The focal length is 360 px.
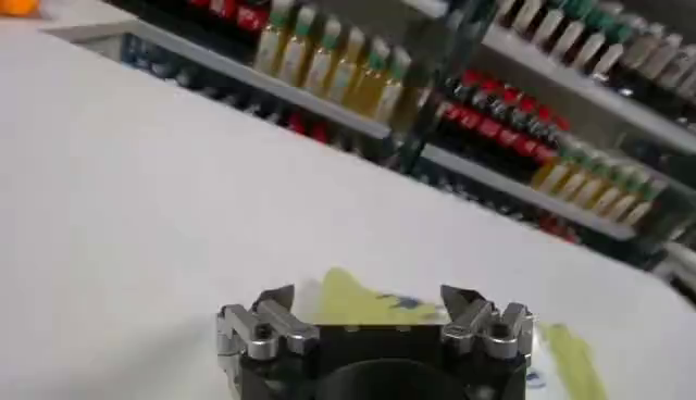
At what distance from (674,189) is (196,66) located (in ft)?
5.482

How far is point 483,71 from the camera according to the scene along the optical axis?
129.9cm

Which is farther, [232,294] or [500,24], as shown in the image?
[500,24]

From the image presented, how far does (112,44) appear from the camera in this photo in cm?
70.5

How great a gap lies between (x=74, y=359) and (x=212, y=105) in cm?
40.0

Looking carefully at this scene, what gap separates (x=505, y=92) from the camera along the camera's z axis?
109.1cm

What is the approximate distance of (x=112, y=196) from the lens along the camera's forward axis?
0.940 feet

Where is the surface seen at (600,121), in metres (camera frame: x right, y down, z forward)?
(1.024, -0.339, 1.447)

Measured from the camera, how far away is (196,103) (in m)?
0.492

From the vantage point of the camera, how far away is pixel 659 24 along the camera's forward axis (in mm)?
1227

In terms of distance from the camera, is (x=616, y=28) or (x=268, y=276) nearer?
(x=268, y=276)

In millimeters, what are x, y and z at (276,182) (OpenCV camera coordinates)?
(-84, -26, 416)

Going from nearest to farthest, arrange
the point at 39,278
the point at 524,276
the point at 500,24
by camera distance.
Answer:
1. the point at 39,278
2. the point at 524,276
3. the point at 500,24

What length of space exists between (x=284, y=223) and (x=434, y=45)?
82.3 cm

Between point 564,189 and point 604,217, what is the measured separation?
0.211 m

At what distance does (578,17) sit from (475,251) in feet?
3.044

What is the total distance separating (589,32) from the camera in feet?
3.382

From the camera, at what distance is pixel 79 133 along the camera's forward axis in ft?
1.097

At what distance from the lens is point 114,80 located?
0.447 meters

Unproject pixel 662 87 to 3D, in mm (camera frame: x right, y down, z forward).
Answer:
(973, -363, 1105)

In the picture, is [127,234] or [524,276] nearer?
[127,234]

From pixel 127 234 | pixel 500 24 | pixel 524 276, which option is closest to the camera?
pixel 127 234

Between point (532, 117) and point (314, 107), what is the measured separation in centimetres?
68.1
